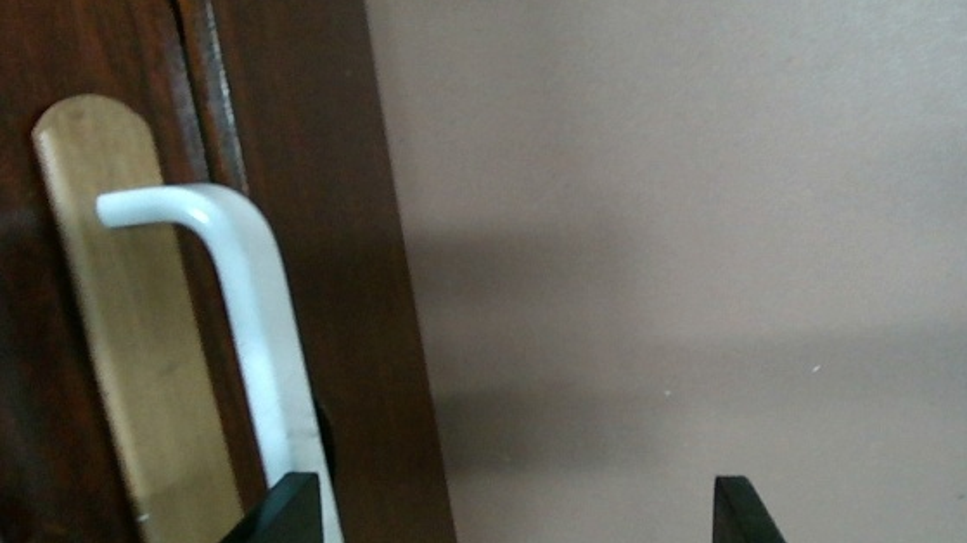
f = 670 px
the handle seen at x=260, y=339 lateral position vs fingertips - Left 52 mm.
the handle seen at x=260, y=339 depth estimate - 139 mm.
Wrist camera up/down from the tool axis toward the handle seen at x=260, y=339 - Up.
